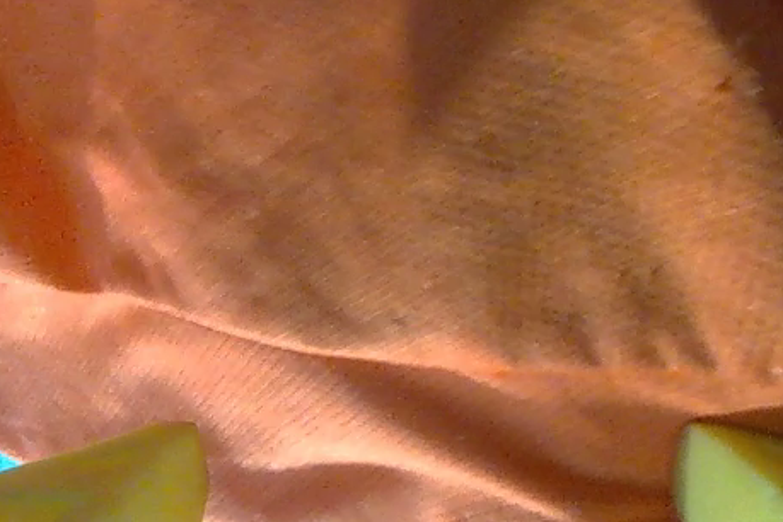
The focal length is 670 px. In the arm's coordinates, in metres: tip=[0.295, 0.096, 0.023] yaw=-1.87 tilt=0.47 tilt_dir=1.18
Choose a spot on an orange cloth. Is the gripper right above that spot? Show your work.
Orange cloth: at (437, 145)
Going straight down, the gripper lands at: (471, 415)
Error right in the image ~ -0.004 m
Error up in the image ~ 0.044 m
Image right, in the arm's axes = (cos(yaw), sin(yaw)) = (cos(-1.87), sin(-1.87)) = (-0.295, -0.956)
Image up, in the arm's axes = (-sin(yaw), cos(yaw)) = (0.956, -0.295)
Move = error right * image right + error up * image up = -0.004 * (-0.295, -0.956) + 0.044 * (0.956, -0.295) = (0.043, -0.009) m
Goal = tip + move = (0.295, 0.096) + (0.043, -0.009) = (0.338, 0.087) m
Distance to move = sqrt(0.043**2 + (-0.009)**2) = 0.044 m
Lined up (within 0.02 m)? 0.044 >= 0.02, so no
